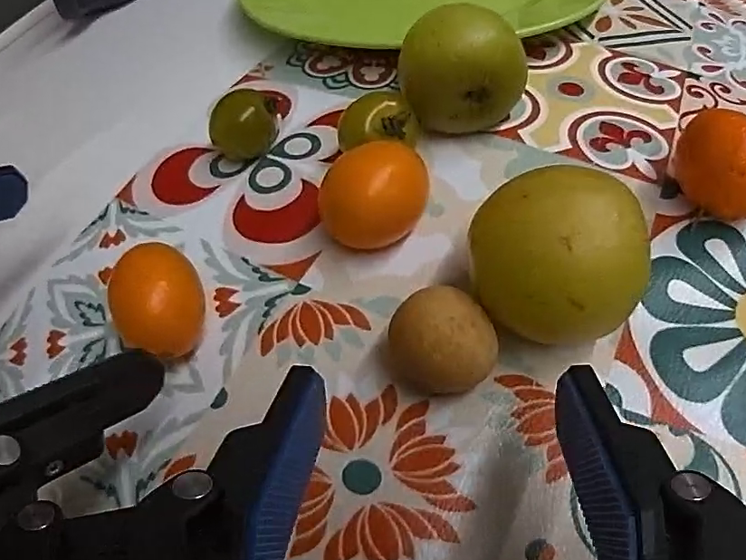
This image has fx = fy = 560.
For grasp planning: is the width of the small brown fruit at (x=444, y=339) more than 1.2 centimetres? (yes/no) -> yes
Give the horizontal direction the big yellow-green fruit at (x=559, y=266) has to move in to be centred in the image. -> left
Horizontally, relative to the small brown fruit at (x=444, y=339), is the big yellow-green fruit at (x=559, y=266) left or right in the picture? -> right
